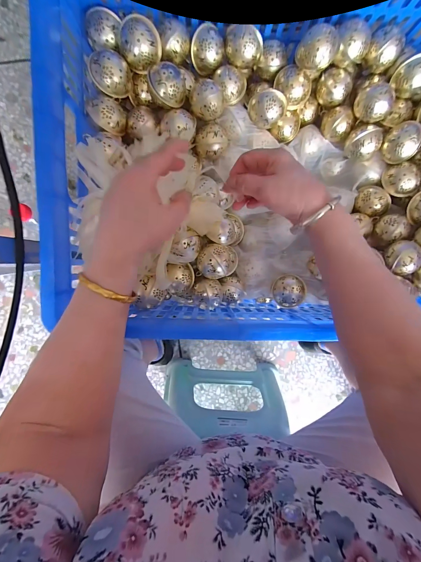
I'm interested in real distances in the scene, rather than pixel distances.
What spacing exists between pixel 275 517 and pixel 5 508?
0.549 ft

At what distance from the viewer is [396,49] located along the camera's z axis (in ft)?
1.31

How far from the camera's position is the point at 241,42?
0.39 metres

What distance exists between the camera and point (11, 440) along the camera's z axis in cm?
19.9

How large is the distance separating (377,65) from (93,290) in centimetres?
53.5

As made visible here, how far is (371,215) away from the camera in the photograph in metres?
0.47

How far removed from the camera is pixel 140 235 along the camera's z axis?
247mm

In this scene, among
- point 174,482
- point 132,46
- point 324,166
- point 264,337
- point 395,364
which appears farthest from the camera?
point 324,166

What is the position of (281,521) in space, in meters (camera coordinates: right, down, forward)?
(0.046, 0.157, 0.173)

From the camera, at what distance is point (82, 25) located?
0.37 metres

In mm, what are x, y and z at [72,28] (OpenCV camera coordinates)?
(-184, -337, 352)

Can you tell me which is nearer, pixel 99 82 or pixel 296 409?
pixel 99 82

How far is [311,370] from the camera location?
0.74 meters

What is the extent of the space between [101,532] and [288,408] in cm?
67.1

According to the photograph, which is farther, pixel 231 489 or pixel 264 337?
pixel 264 337

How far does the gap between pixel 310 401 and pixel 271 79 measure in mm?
751

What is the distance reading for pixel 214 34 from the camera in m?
0.40

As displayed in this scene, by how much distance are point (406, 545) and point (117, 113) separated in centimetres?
51.9

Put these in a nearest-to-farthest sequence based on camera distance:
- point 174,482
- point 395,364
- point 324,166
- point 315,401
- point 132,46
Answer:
point 174,482, point 395,364, point 132,46, point 324,166, point 315,401

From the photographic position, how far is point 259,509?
0.577 ft

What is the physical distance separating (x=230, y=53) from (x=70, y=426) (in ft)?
1.74

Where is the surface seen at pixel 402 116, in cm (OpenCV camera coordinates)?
(31.6, -27.2, 43.5)
